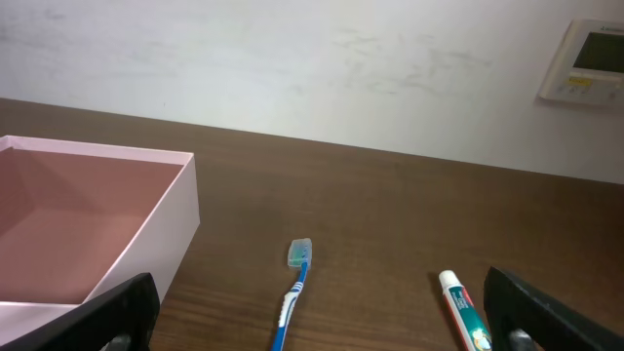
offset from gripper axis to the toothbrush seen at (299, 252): left: 1 centimeter, down: 14 centimeters
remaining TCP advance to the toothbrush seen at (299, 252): 20 centimeters
